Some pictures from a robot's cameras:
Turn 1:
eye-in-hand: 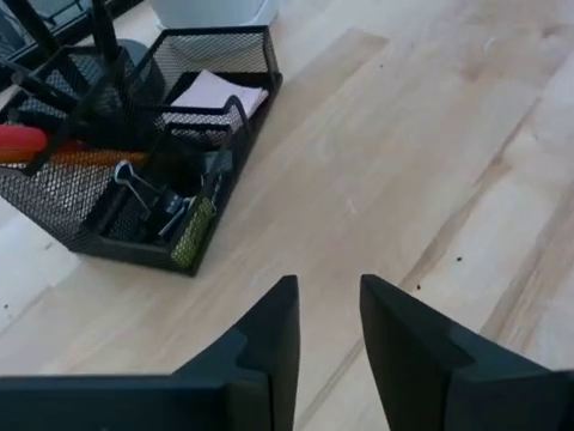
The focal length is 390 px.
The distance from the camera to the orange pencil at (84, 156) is 22.1 centimeters.
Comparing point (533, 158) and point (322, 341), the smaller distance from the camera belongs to point (322, 341).
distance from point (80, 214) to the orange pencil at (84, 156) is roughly 3.8 centimeters
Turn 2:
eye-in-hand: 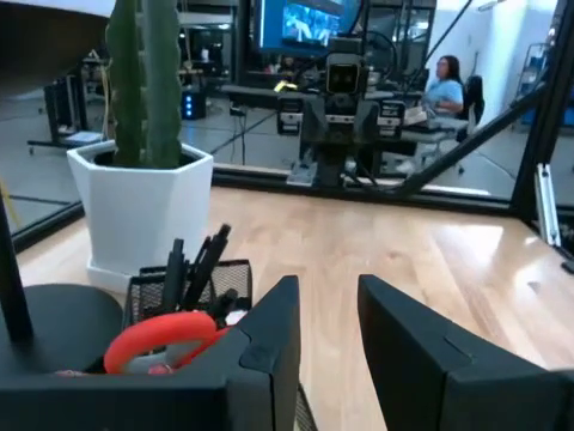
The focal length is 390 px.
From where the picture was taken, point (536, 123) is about 66.0 centimeters away.
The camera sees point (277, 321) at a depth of 7.6 centimeters.
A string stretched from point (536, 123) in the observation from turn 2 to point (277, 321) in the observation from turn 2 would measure 74.8 centimeters.
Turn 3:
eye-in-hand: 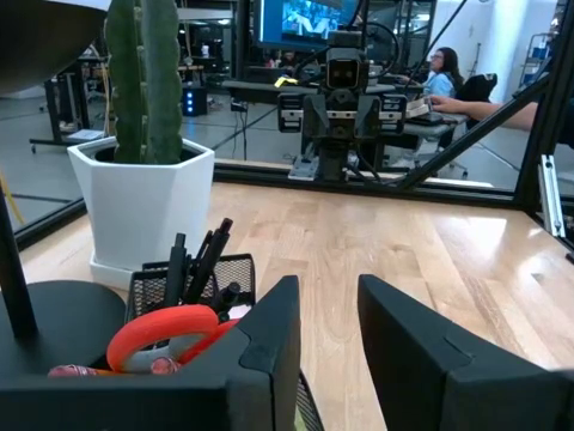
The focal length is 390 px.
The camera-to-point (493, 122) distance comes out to 65.8 centimeters.
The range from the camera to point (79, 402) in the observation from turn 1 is 3.5 centimeters.
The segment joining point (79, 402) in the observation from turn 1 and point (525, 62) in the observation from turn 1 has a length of 36.2 centimeters.
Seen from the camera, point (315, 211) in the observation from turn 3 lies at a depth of 64.7 centimeters.
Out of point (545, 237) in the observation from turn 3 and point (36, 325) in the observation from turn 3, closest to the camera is point (36, 325) in the observation from turn 3.
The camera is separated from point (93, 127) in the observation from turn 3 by 443.5 centimeters.
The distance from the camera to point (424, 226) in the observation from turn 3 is 60.9 centimeters.
